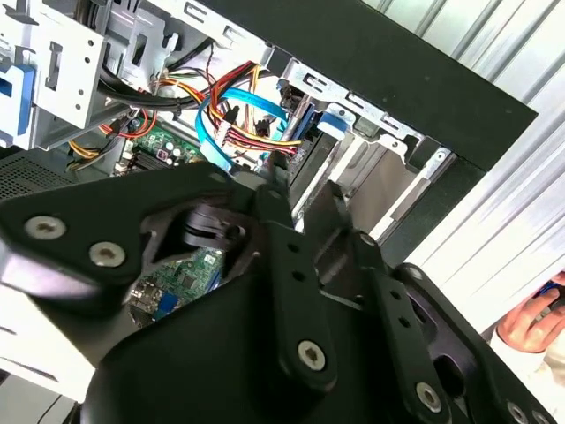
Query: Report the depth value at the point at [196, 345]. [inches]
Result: approximately 2.5in
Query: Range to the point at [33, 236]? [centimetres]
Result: approximately 6.2cm
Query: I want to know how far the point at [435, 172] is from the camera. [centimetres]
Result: approximately 20.1cm
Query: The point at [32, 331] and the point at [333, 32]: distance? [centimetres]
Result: approximately 16.6cm
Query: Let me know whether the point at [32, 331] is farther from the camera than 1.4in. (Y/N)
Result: Y
